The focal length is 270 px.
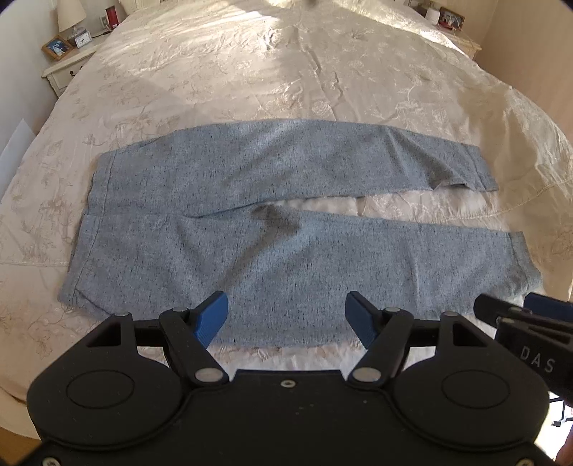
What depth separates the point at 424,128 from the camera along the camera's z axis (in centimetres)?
57.4

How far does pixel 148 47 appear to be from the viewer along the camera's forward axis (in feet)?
2.48

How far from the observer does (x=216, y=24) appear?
849mm

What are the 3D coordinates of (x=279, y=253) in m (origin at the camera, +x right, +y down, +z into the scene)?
(-0.016, 0.029, 0.399)

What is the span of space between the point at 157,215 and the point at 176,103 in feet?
1.07

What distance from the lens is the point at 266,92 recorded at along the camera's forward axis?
23.04 inches

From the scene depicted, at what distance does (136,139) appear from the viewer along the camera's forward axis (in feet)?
1.62

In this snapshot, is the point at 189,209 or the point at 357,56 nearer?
the point at 189,209

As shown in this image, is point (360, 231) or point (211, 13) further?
point (211, 13)

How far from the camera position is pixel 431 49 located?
813mm

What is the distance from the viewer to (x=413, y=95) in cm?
63.2

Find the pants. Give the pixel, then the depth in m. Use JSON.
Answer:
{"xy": [250, 222], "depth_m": 0.428}

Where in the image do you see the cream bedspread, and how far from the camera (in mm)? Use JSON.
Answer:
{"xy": [287, 71], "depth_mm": 640}

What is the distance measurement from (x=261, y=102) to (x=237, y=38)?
47.5cm

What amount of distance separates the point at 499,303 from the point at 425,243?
0.31 m

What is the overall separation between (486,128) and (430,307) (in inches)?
22.48

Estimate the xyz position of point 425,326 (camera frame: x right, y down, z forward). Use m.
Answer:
(0.052, 0.035, 0.087)

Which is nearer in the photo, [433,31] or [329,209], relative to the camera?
[329,209]

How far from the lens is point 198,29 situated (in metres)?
0.82
